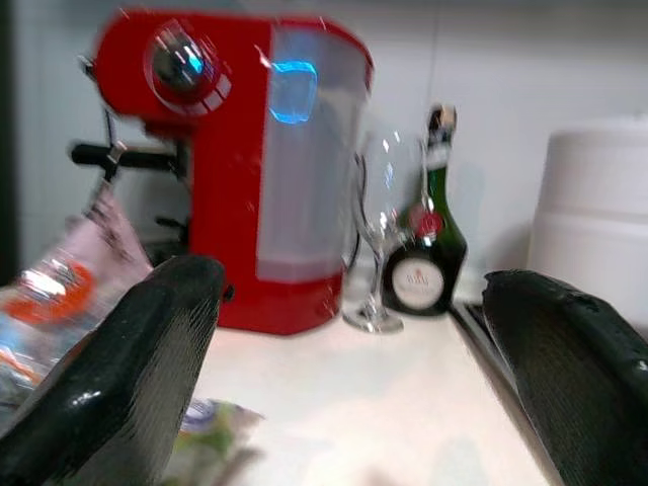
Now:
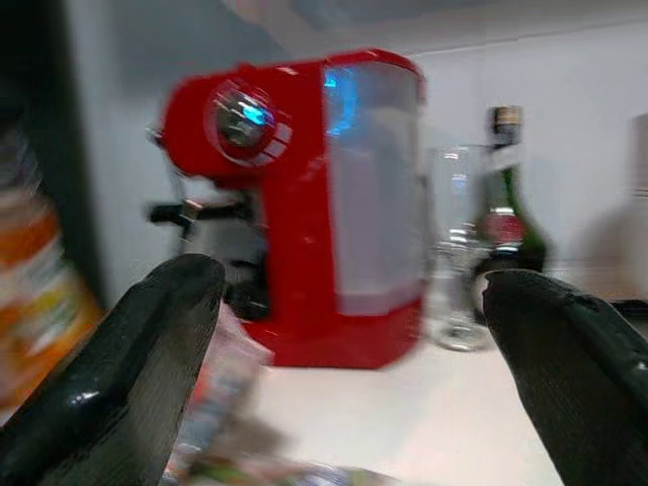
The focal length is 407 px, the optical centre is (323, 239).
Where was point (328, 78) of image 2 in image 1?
[277, 40]
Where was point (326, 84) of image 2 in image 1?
[275, 46]
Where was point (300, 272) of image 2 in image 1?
[221, 232]
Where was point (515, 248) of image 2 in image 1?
[430, 243]
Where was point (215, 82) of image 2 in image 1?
[159, 20]
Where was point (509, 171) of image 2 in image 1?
[439, 170]
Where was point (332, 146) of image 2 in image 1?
[273, 110]
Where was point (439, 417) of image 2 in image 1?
[333, 383]
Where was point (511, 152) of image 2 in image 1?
[442, 152]
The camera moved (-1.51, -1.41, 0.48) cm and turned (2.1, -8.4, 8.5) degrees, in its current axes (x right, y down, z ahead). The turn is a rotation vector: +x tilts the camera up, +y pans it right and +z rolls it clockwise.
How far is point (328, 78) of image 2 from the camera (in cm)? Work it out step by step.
In image 1: (277, 40)
Lens distortion: small
With the camera's turn undone = (277, 40) rotated by (-2.1, 8.4, -8.5) degrees = (310, 64)
Parallax in x = 310 - 328 = -18 px
Pixels from centre = 310 - 323 = -13 px
Depth = (focal length * move right - pixels from centre * move ahead) / parallax = (407 * (-1.51) - (-13) * 0.48) / (-18) = (-614.57 - (-6.24)) / (-18) = -608.33 / (-18) = 33.8 cm
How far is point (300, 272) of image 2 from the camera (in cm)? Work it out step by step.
In image 1: (221, 232)
Lens distortion: small
With the camera's turn undone = (221, 232) rotated by (-2.1, 8.4, -8.5) degrees = (284, 257)
Parallax in x = 284 - 300 = -16 px
Pixels from centre = 284 - 323 = -39 px
Depth = (focal length * move right - pixels from centre * move ahead) / parallax = (407 * (-1.51) - (-39) * 0.48) / (-16) = (-614.57 - (-18.72)) / (-16) = -595.85 / (-16) = 37.2 cm
